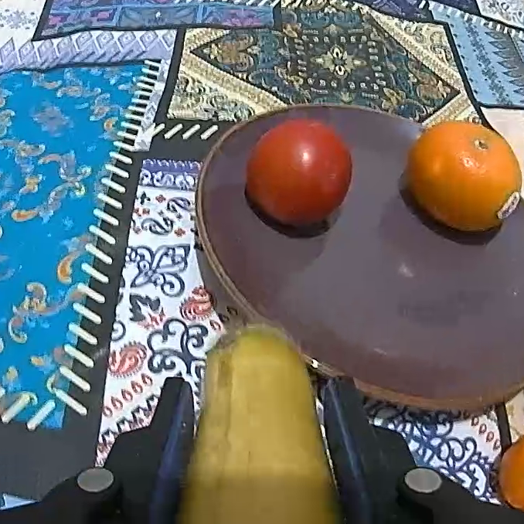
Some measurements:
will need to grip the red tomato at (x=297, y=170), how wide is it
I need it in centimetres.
I'd say 4.7 centimetres.
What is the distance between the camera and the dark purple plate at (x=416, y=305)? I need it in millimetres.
About 208 millimetres from the camera.
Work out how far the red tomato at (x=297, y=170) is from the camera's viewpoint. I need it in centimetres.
That's 20.1 centimetres.
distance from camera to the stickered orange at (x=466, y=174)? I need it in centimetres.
Roughly 21.7 centimetres.
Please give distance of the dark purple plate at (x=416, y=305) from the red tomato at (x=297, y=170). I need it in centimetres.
Straight line: 8.1 centimetres.
